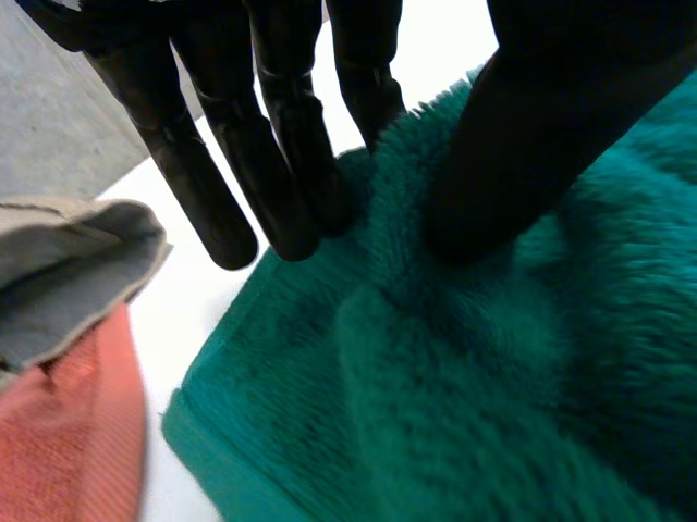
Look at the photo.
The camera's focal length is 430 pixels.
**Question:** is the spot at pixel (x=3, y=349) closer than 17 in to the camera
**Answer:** Yes

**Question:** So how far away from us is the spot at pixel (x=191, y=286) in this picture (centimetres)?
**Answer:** 21.5 cm

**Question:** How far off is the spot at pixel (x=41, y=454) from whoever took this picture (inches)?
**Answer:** 5.2 in

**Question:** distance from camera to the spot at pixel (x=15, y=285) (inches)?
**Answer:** 8.1 in

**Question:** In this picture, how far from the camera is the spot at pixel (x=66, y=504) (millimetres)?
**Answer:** 123 mm

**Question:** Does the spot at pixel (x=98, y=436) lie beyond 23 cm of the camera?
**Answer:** No

